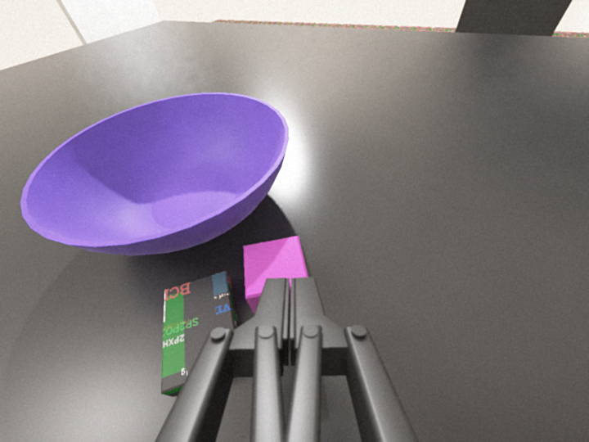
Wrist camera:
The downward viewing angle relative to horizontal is 49°.
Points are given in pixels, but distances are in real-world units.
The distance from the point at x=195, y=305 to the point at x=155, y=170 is 16.0 cm.
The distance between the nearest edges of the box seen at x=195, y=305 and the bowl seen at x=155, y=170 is 2.1 cm.
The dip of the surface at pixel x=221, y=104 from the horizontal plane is 71°.
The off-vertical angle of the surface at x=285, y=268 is 90°.
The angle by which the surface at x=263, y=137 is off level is 57°.
